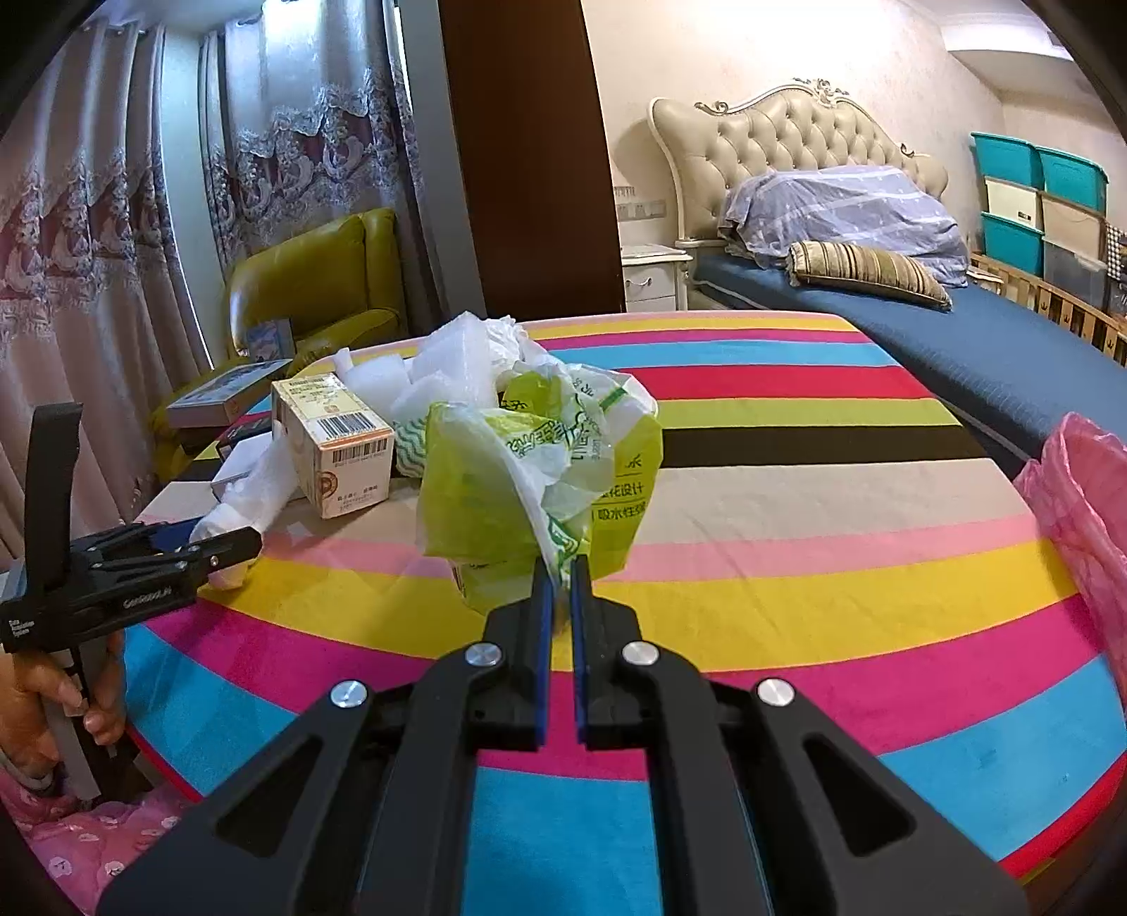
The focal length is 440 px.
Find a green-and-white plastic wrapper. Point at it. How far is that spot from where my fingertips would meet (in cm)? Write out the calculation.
Where the fingertips would meet: pixel (566, 583), depth: about 12.9 cm
Green-and-white plastic wrapper: pixel (549, 475), depth: about 13.1 cm
Forward = object depth - fingertip depth = 13.1 - 12.9 = 0.2 cm
Right of the fingertips: about -0.5 cm
Down from the fingertips: about -3.3 cm
Distance = sqrt(forward^2 + right^2 + down^2) = sqrt(0.2^2 + (-0.5)^2 + (-3.3)^2) = 3.3 cm
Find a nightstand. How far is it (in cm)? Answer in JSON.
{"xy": [655, 281], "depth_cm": 158.9}
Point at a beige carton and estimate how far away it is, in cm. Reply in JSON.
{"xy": [338, 443], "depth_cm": 22.5}
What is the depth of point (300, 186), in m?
1.401
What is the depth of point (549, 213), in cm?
70.9
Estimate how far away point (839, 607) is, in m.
0.151
